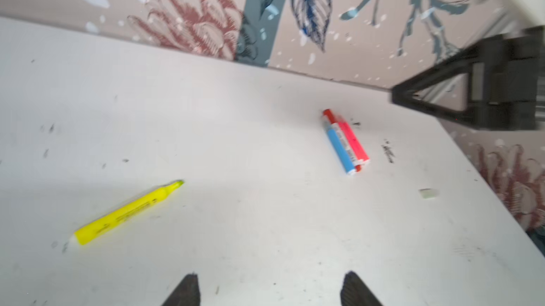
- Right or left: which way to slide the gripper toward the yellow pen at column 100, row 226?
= left
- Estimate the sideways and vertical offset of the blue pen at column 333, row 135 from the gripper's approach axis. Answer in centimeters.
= right by 13.4, then down by 10.7
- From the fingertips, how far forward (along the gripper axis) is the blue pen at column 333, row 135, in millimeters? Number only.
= 376
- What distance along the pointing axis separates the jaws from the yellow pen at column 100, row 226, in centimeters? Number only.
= 12.9
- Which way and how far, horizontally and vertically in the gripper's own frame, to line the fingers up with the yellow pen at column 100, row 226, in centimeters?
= left by 17.5, then down by 9.3
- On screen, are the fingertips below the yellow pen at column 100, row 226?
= yes
